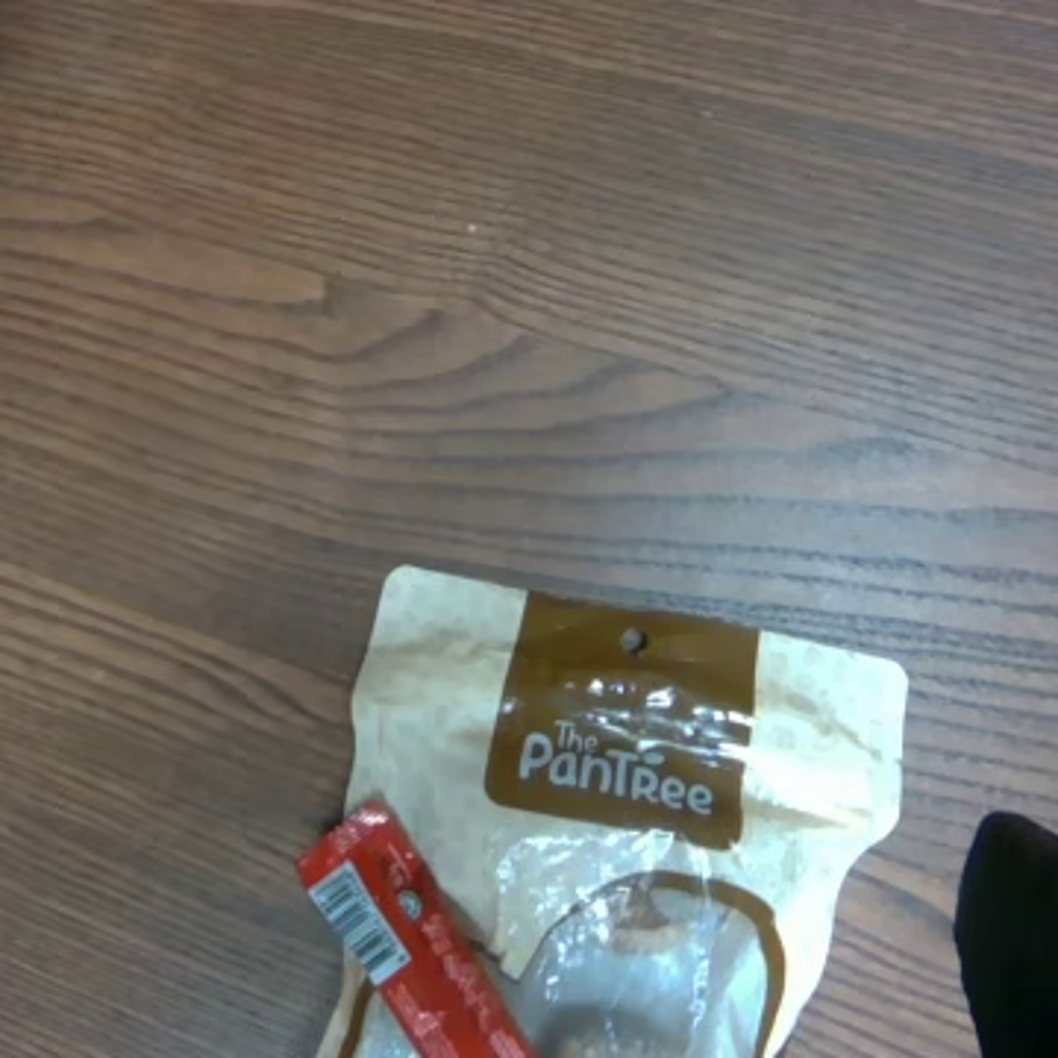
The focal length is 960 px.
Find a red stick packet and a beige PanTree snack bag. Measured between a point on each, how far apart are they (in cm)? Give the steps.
Red stick packet: pixel (365, 877), depth ≈ 27.8 cm
Beige PanTree snack bag: pixel (627, 762), depth ≈ 27.6 cm
Difference in the image plane ≈ 8.3 cm
Depth difference = 27.8 - 27.6 = 0.2 cm
Distance = √(difference in the image plane² + depth difference²) = √(8.3² + 0.2²) = 8.3 cm
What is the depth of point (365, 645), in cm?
30.1
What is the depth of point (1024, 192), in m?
0.28
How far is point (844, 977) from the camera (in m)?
0.27
